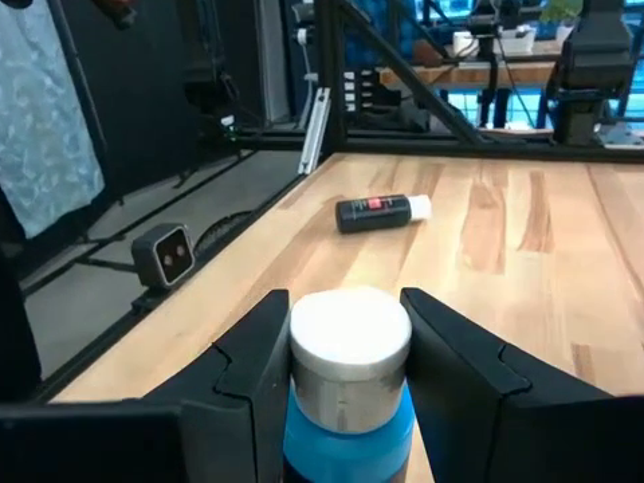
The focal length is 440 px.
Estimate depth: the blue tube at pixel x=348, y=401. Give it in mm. 91 mm
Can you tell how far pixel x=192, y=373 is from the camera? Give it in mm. 65 mm
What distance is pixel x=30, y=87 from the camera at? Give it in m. 2.009 m
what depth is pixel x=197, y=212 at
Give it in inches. 103.0 in
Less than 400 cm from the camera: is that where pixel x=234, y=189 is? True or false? True
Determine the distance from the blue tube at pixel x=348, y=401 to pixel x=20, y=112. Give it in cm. 242.7 cm
